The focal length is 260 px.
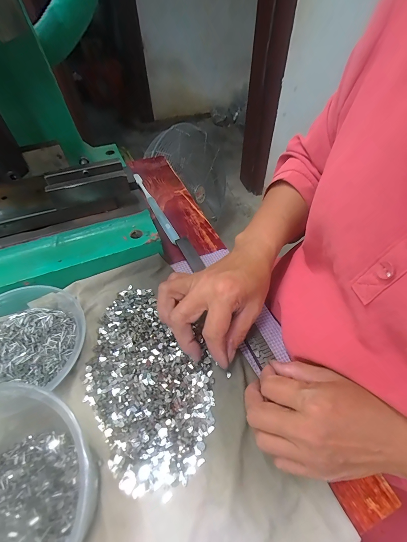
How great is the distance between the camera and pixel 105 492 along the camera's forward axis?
197 mm

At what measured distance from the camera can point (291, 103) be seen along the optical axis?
1363mm

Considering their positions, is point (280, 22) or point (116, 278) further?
point (280, 22)

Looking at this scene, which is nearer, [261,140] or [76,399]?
[76,399]

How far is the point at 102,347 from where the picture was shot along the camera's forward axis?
267mm

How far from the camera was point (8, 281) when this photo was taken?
278 mm

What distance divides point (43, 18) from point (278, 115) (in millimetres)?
1289

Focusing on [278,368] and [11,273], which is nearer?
[278,368]

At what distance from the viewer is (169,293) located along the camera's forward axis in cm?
24.0

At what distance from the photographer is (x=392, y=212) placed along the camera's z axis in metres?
0.170

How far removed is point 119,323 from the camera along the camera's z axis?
10.94 inches

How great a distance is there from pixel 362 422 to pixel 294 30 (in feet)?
4.902

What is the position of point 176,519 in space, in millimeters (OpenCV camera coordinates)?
(-20, 187, 186)

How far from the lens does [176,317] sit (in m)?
0.231

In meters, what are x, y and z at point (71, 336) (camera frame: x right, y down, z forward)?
(-0.131, 0.066, 0.258)

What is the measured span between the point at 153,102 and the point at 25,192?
2565 millimetres

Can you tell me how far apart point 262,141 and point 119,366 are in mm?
1597

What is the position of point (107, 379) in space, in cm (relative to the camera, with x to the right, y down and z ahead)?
(-9.1, 10.4, 24.3)

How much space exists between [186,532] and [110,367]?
0.467ft

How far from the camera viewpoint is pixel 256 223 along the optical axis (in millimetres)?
311

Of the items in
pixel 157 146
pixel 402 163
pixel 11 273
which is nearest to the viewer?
pixel 402 163

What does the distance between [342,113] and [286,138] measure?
1.419m

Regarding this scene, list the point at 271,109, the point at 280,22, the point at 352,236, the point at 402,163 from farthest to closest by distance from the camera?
1. the point at 271,109
2. the point at 280,22
3. the point at 352,236
4. the point at 402,163
